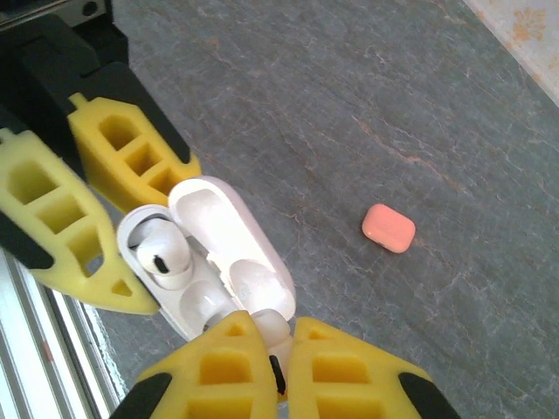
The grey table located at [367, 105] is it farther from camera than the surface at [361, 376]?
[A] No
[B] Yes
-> B
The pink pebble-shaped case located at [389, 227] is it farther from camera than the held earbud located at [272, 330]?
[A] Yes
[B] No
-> A
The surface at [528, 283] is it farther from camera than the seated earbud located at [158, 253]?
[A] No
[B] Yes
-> B
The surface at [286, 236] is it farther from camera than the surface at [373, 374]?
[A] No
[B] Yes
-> B
